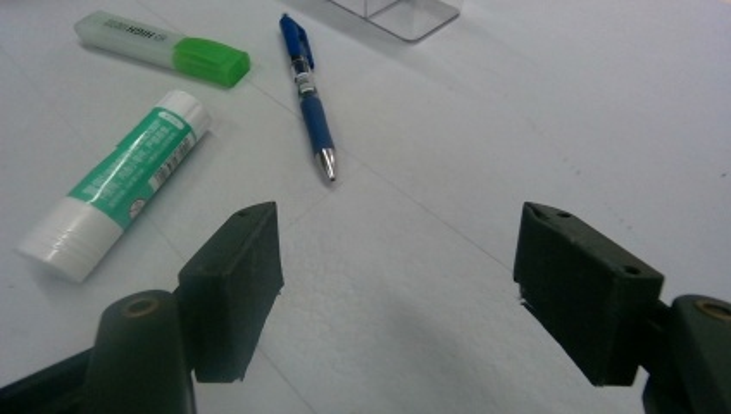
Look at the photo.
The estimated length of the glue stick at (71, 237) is 3.7 in.
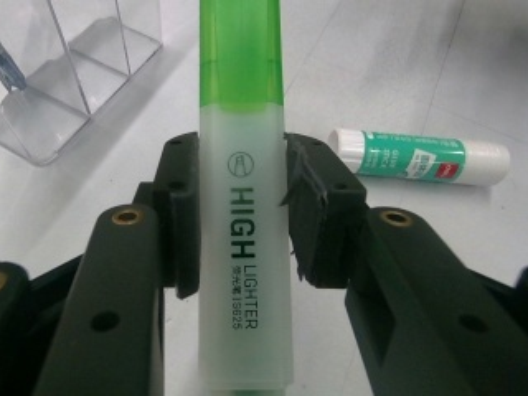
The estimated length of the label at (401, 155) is 2.2 in.
